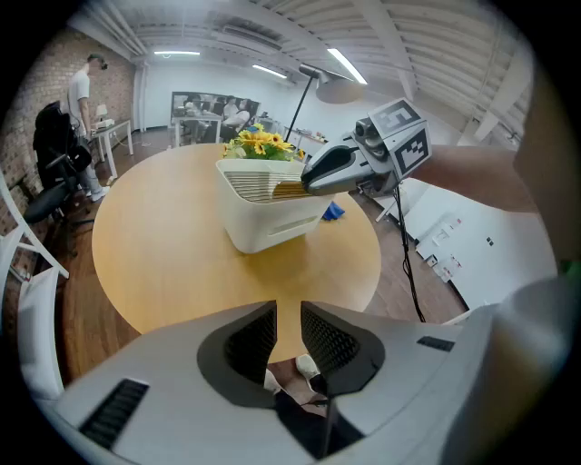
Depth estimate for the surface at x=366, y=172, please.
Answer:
About 14.3 cm
